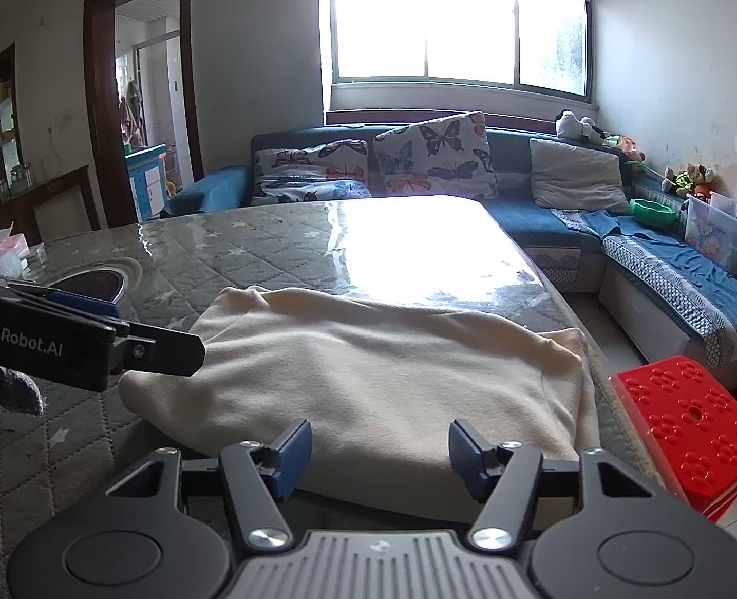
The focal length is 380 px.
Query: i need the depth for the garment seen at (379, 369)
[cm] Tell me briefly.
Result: Roughly 22 cm from the viewpoint.
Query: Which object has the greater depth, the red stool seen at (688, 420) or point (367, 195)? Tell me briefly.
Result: point (367, 195)
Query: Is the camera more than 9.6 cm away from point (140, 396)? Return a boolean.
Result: True
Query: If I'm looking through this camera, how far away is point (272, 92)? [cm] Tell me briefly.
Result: Somewhere near 193 cm.
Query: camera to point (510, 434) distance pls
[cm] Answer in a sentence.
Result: Point (510, 434) sits about 17 cm away.
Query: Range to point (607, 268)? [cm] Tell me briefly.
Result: Looks like 145 cm.
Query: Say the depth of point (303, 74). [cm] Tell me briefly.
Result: 188 cm, roughly.
